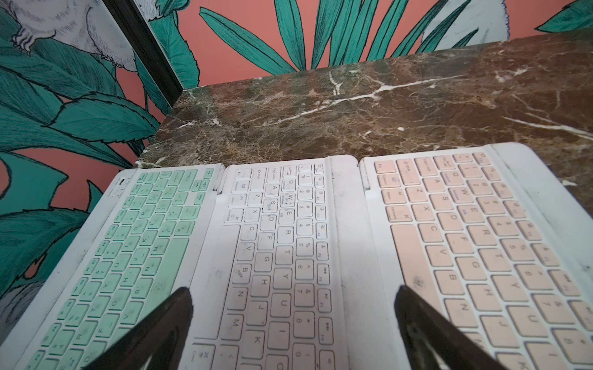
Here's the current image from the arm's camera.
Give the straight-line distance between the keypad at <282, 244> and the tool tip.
8.2 centimeters
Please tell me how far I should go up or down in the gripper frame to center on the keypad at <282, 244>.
down by 3.7 centimeters
